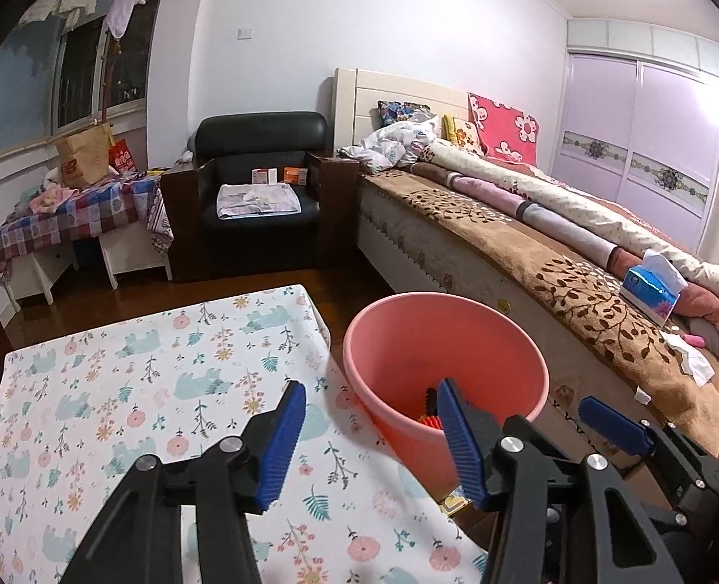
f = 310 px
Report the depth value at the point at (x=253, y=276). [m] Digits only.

1.402

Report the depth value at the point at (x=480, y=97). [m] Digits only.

1.873

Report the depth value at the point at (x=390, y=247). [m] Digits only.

1.180

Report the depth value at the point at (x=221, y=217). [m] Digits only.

1.169

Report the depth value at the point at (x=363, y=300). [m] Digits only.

1.309

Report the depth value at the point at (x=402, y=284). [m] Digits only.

1.119

